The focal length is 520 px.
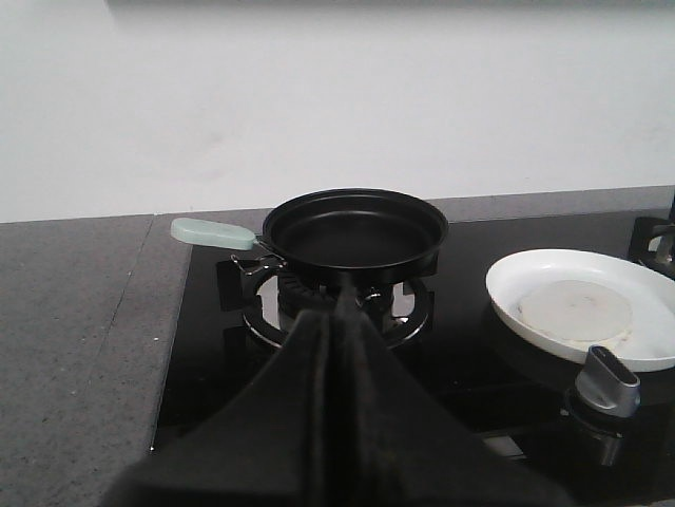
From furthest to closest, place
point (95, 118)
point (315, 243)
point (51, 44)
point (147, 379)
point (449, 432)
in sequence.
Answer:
point (95, 118) → point (51, 44) → point (315, 243) → point (147, 379) → point (449, 432)

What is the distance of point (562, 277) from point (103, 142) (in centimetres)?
57.0

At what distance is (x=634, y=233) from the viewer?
651 mm

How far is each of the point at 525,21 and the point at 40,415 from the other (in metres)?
0.69

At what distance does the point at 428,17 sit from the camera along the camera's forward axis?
2.184ft

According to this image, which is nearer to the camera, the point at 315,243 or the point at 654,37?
the point at 315,243

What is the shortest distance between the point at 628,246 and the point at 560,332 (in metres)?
0.27

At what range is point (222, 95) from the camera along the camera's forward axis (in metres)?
0.67

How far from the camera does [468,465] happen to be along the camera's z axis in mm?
61

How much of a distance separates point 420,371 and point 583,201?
1.620ft

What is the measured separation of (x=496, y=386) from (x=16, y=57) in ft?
2.04

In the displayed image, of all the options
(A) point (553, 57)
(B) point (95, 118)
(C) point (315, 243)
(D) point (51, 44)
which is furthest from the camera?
(A) point (553, 57)

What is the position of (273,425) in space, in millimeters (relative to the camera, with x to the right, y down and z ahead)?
(-9, 26, 69)

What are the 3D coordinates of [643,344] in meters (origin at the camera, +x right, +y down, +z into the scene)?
(0.260, 0.097, 0.443)

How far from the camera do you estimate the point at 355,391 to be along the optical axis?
0.08 meters

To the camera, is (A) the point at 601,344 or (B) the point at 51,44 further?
(B) the point at 51,44

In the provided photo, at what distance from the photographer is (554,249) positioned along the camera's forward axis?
0.56m

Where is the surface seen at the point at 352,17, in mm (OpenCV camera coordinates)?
(18, -266, 650)

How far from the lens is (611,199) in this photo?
2.580ft

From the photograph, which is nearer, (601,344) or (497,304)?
(601,344)

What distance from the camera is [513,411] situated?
0.38 metres

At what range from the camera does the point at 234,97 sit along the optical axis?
0.67 m

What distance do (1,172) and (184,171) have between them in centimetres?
22.1
